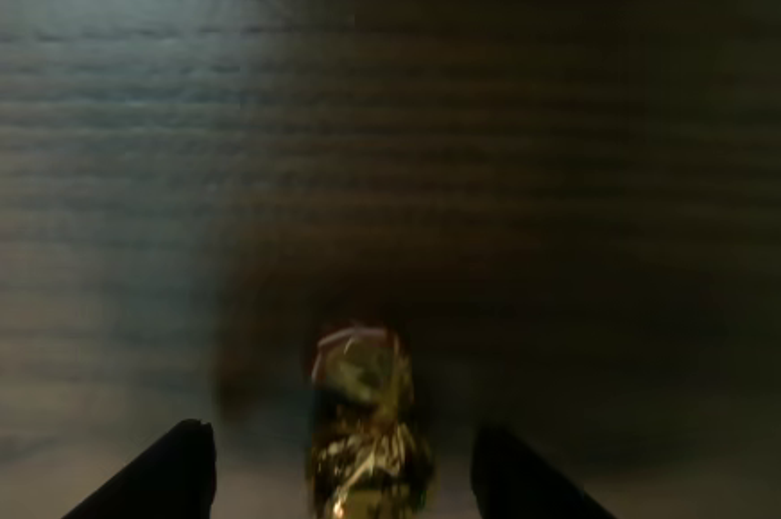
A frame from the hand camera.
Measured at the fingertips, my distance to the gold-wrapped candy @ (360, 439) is 0.3 inches.
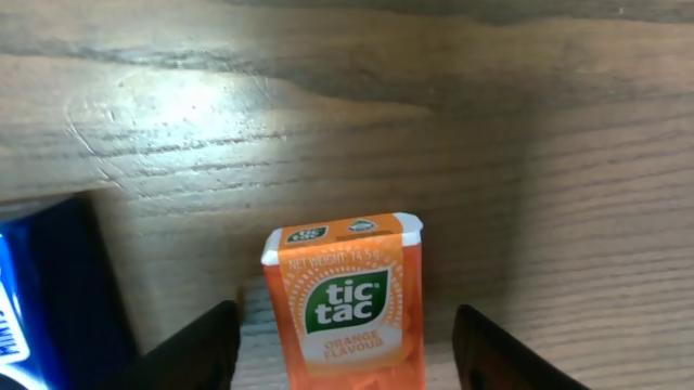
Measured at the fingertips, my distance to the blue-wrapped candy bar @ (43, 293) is 2.7 inches.
